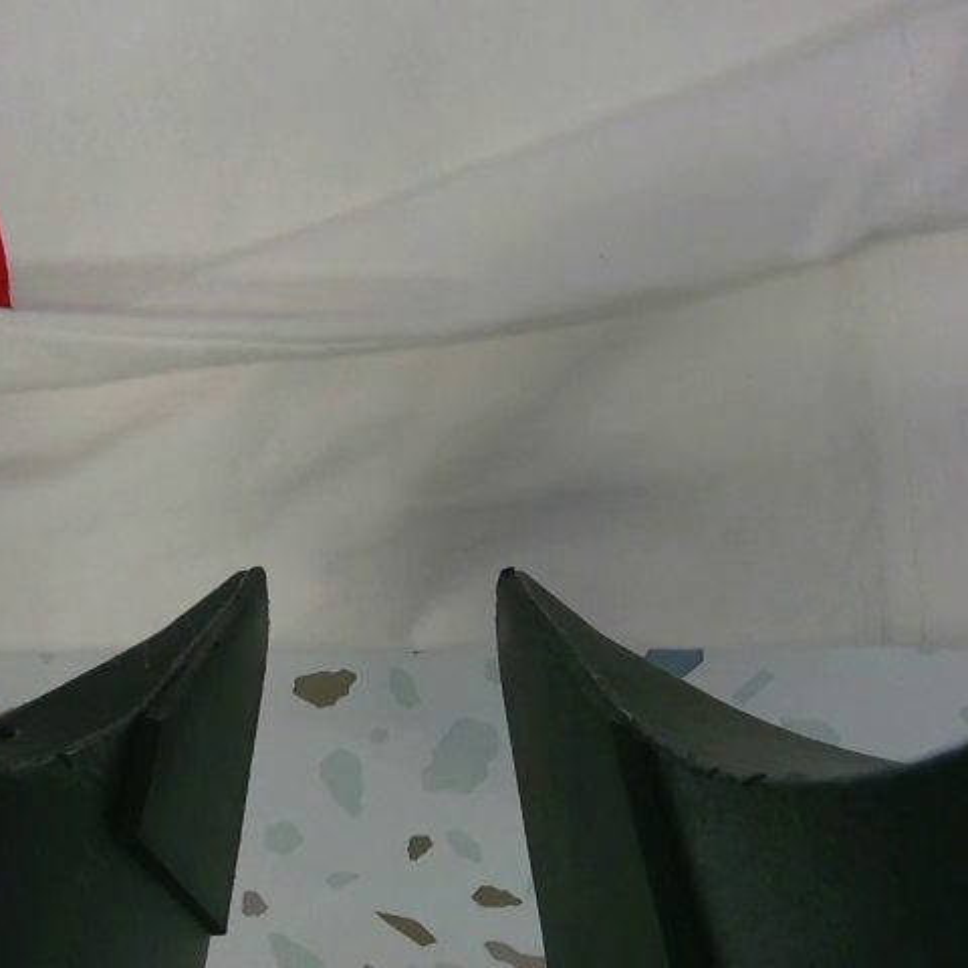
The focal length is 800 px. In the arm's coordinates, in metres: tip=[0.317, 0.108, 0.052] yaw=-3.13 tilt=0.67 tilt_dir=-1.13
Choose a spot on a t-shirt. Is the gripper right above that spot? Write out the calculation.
T-shirt: pixel (392, 464)
Going straight down, the gripper lands at: (435, 526)
Gap right in the image ≈ -0.010 m
Gap up in the image ≈ 0.014 m
Image right, in the arm's axes = (cos(yaw), sin(yaw)) = (cos(-3.13), sin(-3.13)) = (-1.000, -0.012)
Image up, in the arm's axes = (-sin(yaw), cos(yaw)) = (0.012, -1.000)
Move = gap right * image right + gap up * image up = -0.010 * (-1.000, -0.012) + 0.014 * (0.012, -1.000) = (0.010, -0.014) m
Target = tip + move = (0.317, 0.108) + (0.010, -0.014) = (0.327, 0.094) m
Distance to move = sqrt(0.010^2 + (-0.014)^2) = 0.017 m
Lined up (within 0.02 m)? 0.017 < 0.02, so yes
